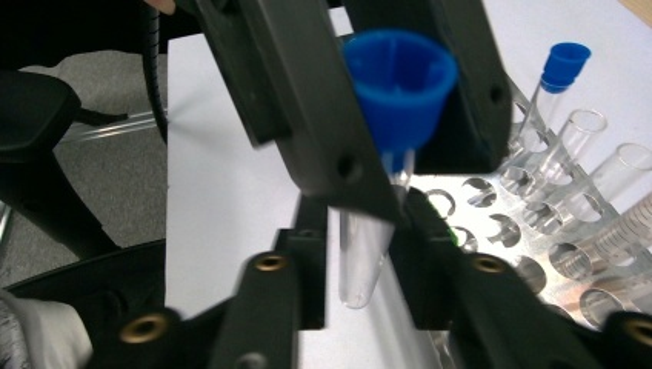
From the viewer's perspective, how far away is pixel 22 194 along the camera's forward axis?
0.36 meters

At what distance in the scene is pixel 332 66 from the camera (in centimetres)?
4.2

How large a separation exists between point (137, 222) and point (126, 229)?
0.119ft

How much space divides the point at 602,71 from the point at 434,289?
37.1cm

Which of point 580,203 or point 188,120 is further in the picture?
point 188,120

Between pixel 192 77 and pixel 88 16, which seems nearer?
pixel 192 77

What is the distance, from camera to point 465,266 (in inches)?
2.72

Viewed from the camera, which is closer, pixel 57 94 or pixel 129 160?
pixel 57 94

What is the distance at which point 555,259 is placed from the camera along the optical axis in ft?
0.52

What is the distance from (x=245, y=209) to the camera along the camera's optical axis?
26.9 centimetres

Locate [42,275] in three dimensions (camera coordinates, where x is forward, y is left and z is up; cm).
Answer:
(44.5, 38.0, -12.3)

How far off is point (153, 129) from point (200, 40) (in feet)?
3.13

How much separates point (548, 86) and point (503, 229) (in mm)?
75

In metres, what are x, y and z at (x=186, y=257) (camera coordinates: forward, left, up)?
(0.252, 0.105, -0.055)

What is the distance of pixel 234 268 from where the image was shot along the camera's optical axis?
0.805ft

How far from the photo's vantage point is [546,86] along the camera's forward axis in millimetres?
167

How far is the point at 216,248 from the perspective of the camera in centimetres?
25.4
